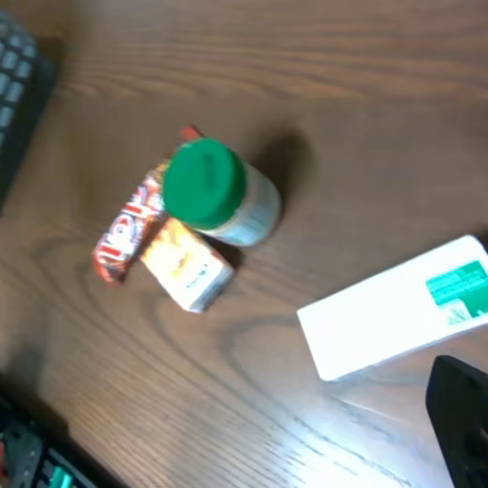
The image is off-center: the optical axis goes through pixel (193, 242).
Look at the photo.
**Tell me where the small packet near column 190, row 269 is, measured from the fingertips: x, y, z in m, camera axes x right, y down, z forward.**
-0.003, -0.012, 0.283

**Give me the position of the green lid, taking the gripper's closed fingertip point as the reference, in m along the camera axes (x right, y down, z forward).**
0.008, -0.083, 0.223

